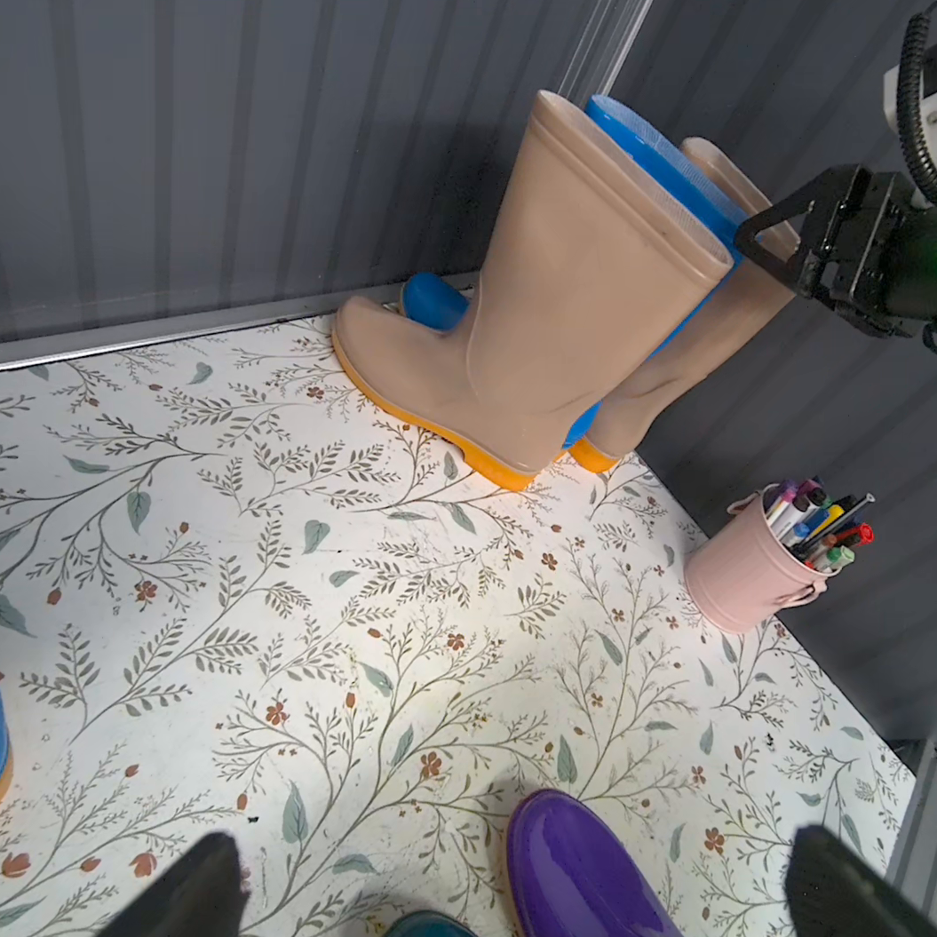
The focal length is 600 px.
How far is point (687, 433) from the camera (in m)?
0.719
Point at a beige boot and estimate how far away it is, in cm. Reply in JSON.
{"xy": [608, 262], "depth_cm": 41.4}
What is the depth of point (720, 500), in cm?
71.9
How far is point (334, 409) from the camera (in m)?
0.536
